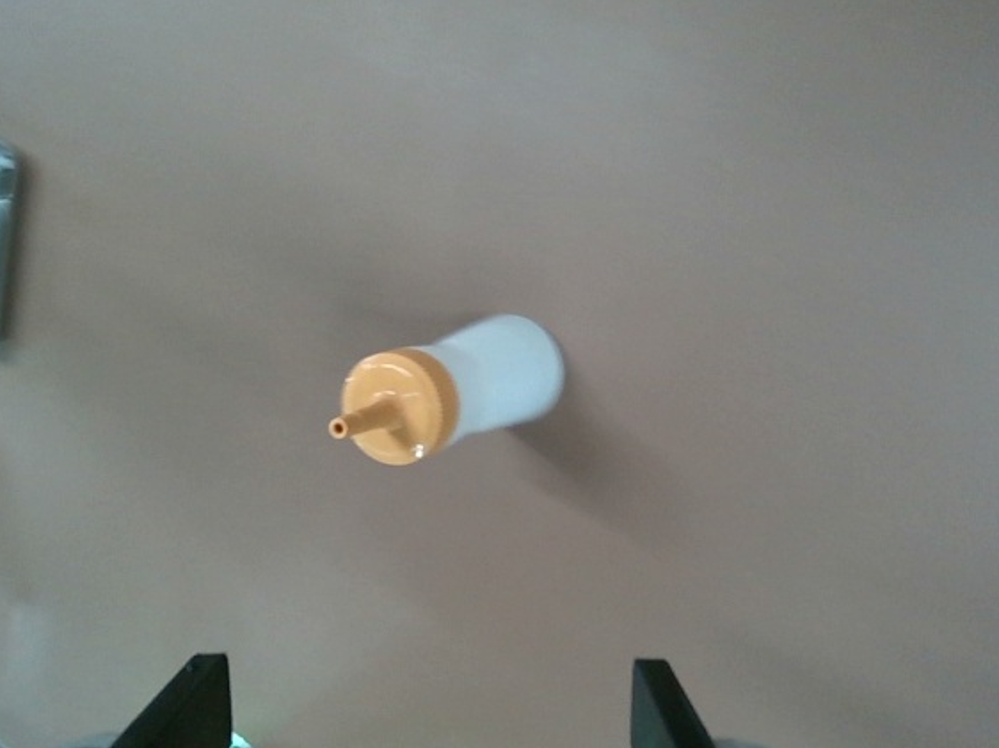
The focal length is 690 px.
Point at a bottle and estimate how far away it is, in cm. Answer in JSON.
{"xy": [491, 375], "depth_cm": 35.6}
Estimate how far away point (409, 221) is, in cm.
46.6
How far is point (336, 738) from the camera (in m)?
0.581
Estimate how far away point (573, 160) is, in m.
0.414
